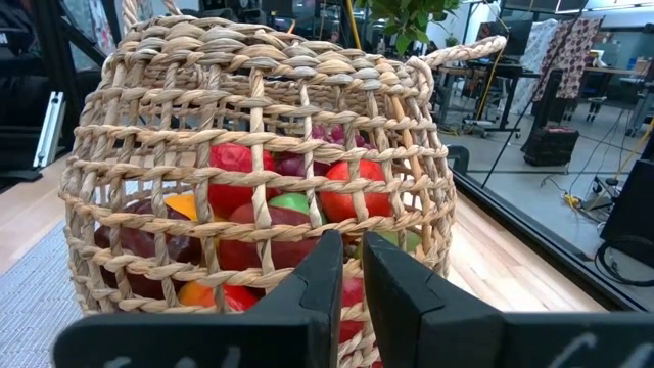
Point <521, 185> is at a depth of 3.19 m.
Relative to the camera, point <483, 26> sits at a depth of 4.54 m.
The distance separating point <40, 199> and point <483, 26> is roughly 5.32 m.
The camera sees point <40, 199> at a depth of 0.47 m.
